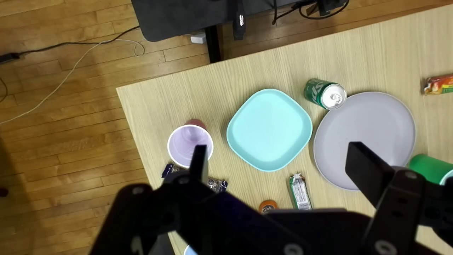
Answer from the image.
* **estimated depth of the magenta cup:** 63.8 cm
* **the turquoise square dish width, estimated:** 18.7 cm
* **Distance (the green-white wrapped bar at (301, 193), the turquoise square dish at (270, 129)):** 18.8 cm
